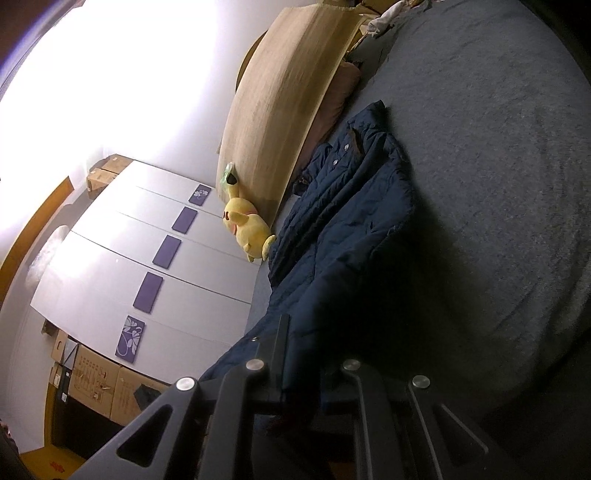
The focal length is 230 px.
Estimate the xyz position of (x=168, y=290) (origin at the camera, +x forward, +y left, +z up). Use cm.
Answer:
(156.7, 101.5, -25.3)

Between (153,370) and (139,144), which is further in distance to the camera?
(139,144)

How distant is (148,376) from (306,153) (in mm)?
1660

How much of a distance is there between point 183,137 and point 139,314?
1.852 meters

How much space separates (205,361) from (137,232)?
129.2 centimetres

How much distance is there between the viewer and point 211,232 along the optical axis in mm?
2049

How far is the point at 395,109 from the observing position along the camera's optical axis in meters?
0.352

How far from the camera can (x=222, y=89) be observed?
63.70 inches

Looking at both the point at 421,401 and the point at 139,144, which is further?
the point at 139,144

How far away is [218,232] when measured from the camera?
208.9cm

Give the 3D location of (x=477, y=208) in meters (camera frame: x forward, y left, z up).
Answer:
(0.158, -0.169, 0.047)

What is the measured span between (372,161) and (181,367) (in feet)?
5.382

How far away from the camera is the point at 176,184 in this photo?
7.150ft

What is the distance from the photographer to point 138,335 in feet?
4.151

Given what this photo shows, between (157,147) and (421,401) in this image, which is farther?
(157,147)

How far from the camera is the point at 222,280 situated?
1836 millimetres

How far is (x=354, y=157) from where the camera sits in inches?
12.84
